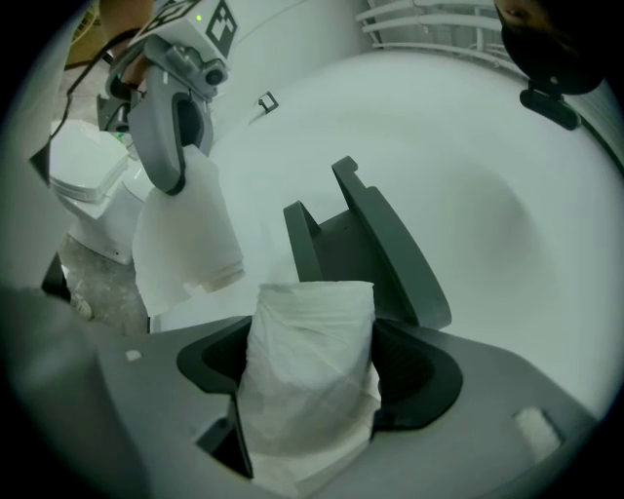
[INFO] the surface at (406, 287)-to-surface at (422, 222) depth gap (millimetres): 91
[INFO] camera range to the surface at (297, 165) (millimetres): 322
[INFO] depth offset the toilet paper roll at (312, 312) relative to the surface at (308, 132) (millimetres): -311
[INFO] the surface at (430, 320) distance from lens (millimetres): 65
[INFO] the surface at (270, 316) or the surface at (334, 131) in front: surface at (270, 316)
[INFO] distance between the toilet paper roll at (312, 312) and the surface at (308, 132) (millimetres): 482
